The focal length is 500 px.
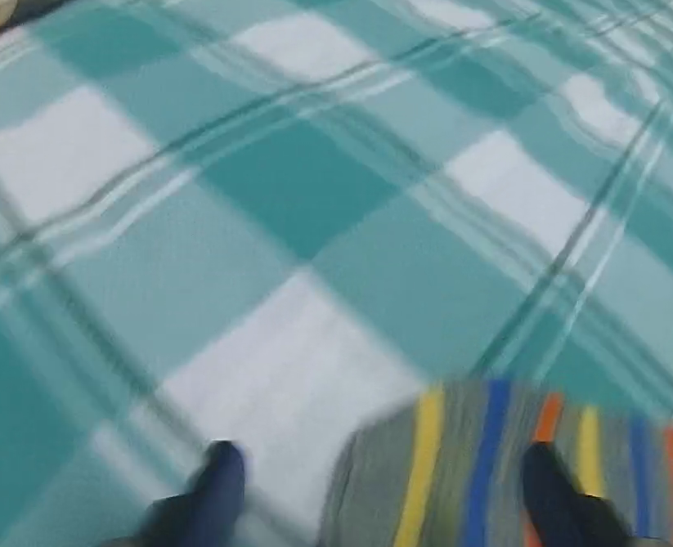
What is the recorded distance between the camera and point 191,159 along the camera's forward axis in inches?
8.77

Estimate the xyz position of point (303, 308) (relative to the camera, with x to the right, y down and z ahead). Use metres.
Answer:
(-0.012, 0.013, 0.188)

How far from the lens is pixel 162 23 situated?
11.55 inches

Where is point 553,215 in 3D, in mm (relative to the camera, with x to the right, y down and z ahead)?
(116, -33, 256)

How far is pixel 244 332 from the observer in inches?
6.98

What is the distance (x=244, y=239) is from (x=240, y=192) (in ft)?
0.087

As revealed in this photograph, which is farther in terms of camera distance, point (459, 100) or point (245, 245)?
point (459, 100)

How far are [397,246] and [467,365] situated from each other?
0.059m

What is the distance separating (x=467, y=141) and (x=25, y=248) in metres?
0.231

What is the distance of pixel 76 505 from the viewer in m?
0.129

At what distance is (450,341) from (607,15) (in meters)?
0.691

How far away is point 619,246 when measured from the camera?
0.257 metres

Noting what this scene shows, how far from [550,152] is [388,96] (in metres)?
0.108

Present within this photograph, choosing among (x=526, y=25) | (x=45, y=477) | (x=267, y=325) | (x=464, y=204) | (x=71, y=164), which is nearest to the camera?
(x=45, y=477)

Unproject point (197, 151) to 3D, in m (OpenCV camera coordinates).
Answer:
(-0.065, -0.057, 0.226)

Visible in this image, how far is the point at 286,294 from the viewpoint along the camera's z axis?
0.190 m

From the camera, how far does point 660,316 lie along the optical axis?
23.1 cm

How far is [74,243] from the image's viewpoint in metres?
0.184

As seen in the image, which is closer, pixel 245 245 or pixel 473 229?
pixel 245 245

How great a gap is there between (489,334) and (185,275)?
12.2cm

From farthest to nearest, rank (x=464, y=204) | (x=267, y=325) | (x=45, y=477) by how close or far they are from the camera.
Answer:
(x=464, y=204), (x=267, y=325), (x=45, y=477)

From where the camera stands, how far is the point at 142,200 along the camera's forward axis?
0.203 metres

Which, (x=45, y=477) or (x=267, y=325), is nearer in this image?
(x=45, y=477)
